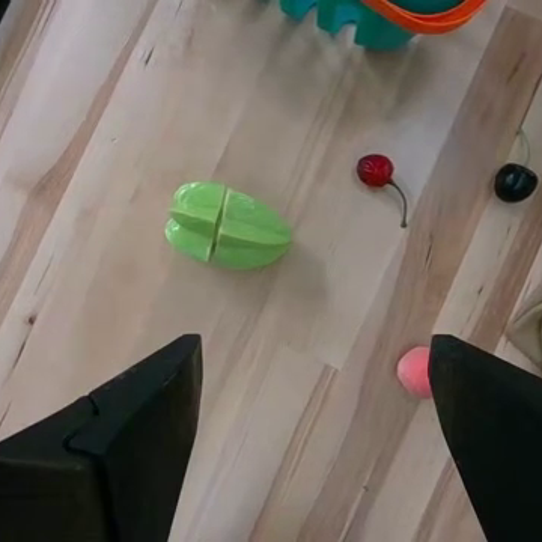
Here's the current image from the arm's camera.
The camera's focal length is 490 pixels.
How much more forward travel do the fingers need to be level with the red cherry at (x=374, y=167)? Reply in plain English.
Around 22.5 centimetres to go.
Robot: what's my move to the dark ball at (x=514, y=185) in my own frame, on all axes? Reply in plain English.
The fingertips need to go 13.8 centimetres to the right, 0.3 centimetres up and 21.6 centimetres forward.
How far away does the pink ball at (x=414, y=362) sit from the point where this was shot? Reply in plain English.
Roughly 30.8 centimetres from the viewpoint.
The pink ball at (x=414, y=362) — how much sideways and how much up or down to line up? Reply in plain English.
Slide 7.3 centimetres to the right and 10.1 centimetres down.
